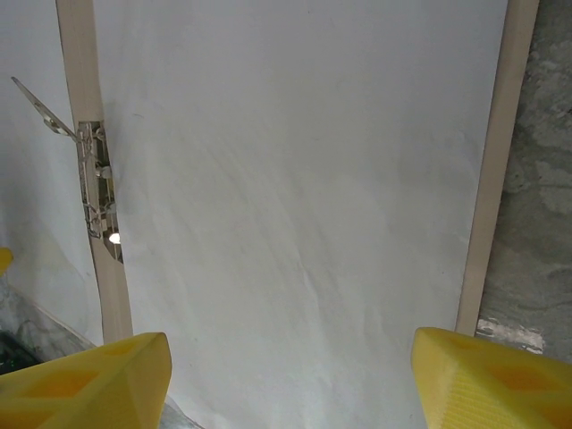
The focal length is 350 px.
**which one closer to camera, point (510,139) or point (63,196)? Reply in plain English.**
The closer one is point (510,139).

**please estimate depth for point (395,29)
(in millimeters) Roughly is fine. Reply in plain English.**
It's roughly 119 mm from the lens.

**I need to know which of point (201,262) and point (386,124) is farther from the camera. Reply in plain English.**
Point (201,262) is the more distant one.

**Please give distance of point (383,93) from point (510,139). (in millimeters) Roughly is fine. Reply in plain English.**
Looks like 44 mm.

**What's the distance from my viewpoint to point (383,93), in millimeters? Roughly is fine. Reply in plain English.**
The camera is 126 mm from point (383,93).

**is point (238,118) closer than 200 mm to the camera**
yes

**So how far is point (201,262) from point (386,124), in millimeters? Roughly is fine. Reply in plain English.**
That's roughly 131 mm.

